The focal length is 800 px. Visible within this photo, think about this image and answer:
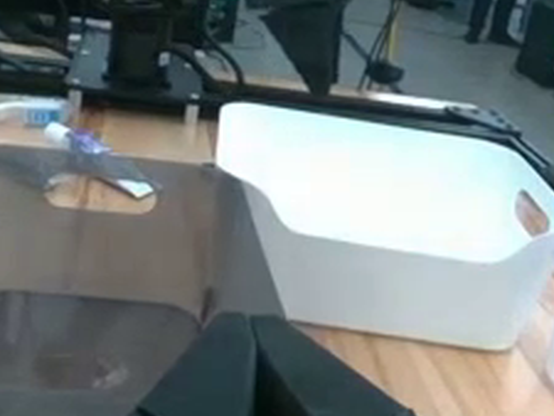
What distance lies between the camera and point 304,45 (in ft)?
1.77

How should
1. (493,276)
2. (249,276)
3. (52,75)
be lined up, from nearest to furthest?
(249,276) < (493,276) < (52,75)

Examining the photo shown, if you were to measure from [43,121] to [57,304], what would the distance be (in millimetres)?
282

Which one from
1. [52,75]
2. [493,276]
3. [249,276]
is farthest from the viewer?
[52,75]

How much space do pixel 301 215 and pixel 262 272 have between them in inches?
9.19

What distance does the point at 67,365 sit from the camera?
374 millimetres

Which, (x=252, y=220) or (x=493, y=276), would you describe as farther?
(x=493, y=276)

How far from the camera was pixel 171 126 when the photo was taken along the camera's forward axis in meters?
0.71

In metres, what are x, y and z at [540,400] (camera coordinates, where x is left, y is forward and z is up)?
(-0.135, 0.432, -0.100)

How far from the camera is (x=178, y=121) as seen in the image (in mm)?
722

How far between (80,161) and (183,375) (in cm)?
33.3

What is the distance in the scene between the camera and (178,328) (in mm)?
418

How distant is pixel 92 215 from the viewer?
410 mm

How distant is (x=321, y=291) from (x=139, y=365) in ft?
0.36

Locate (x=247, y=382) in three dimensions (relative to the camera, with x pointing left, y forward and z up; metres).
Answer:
(0.003, 0.082, -0.018)

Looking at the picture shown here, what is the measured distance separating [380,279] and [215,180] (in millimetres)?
103

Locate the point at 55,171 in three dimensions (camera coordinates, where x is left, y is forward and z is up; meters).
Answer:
(0.113, 0.396, 0.019)

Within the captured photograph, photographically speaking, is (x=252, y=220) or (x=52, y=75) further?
(x=52, y=75)

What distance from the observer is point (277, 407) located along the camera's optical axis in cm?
8.4

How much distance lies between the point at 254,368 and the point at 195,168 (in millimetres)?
328

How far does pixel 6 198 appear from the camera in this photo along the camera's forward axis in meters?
0.39

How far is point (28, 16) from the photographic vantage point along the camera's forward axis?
99.5 cm
